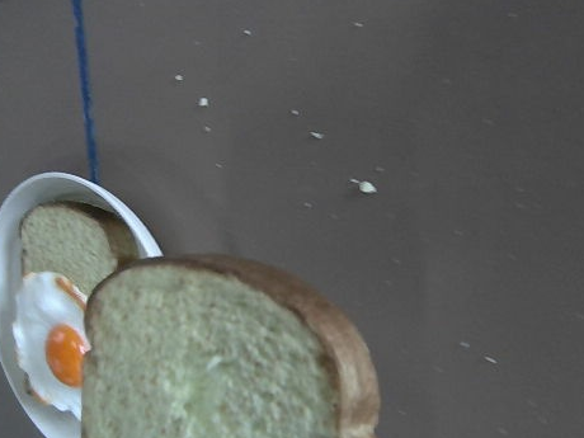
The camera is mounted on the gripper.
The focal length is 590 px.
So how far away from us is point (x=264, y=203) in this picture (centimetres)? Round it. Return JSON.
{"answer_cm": 33}

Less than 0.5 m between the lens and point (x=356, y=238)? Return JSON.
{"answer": true}

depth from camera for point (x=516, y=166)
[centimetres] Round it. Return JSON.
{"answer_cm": 25}

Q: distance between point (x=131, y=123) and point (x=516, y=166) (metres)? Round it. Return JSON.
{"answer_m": 0.24}

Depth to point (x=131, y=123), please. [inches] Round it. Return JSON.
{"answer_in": 15}

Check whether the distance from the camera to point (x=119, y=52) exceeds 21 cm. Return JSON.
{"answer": true}

